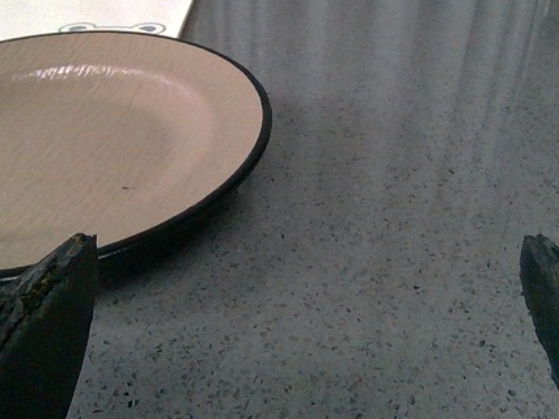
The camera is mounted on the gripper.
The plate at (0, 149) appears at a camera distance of 11.4 inches.
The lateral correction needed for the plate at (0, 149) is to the left.
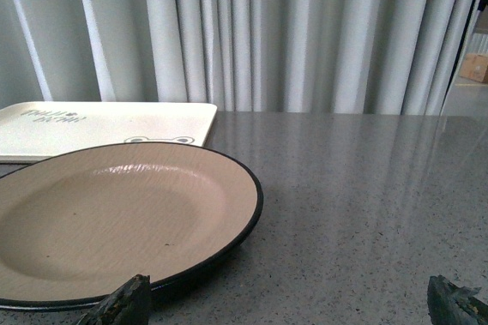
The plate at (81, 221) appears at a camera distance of 11.3 inches.
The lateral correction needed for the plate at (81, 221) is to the left.
